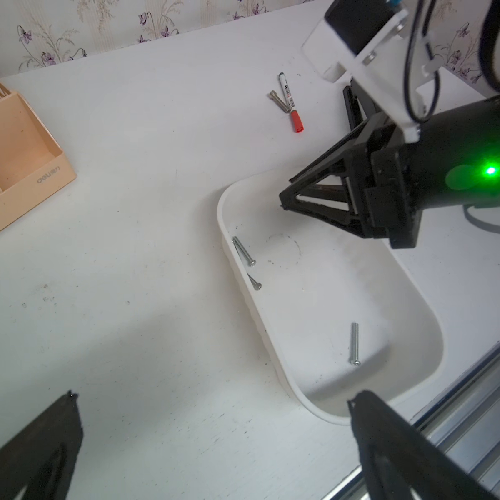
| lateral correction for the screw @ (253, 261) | right |
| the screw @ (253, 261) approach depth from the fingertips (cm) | 23.7 |
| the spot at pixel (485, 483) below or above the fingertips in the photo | below |
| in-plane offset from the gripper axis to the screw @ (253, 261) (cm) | 4.1 right, 8.3 down |
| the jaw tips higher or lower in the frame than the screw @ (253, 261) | lower |
